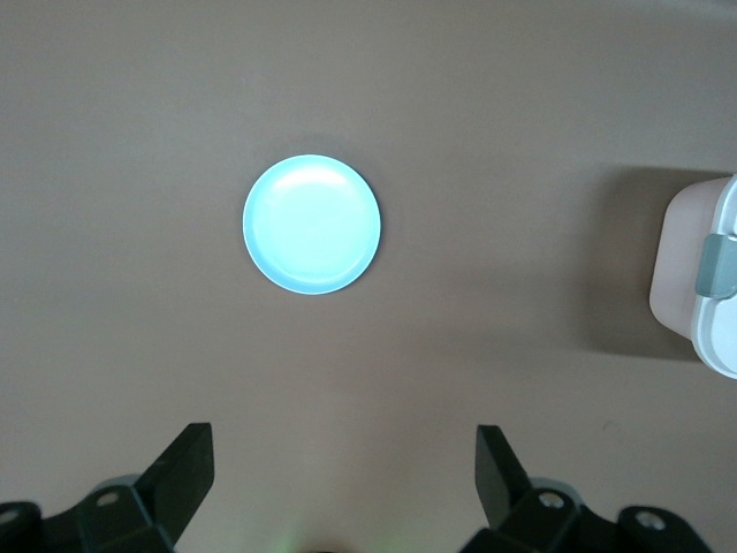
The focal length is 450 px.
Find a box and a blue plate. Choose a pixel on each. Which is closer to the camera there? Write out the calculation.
Box: pixel (703, 289), depth ≈ 45.6 cm
Blue plate: pixel (311, 224), depth ≈ 60.8 cm
Comparison: 45.6 < 60.8
Closer to the camera: box
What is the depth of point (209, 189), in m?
0.61
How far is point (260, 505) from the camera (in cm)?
68.9
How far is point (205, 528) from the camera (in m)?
0.70
